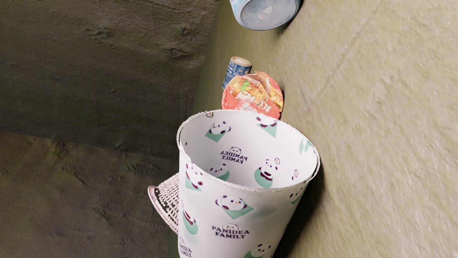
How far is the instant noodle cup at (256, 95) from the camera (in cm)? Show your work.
Edges: (222, 95), (283, 96)
True span ≈ 14.5 cm
Span in pixels = √((283 − 222)² + (96 − 95)²) = 61 px
Focal length ≈ 330 px
Depth = focal length × true span / span in pixels = 330 × 14.5 / 61 = 78.4 cm
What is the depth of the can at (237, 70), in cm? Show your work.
Edges: (234, 56), (224, 89)
True span ≈ 11.8 cm
Span in pixels = √((234 − 224)² + (89 − 56)²) = 34 px
Depth = focal length × true span / span in pixels = 330 × 11.8 / 34 = 114.5 cm
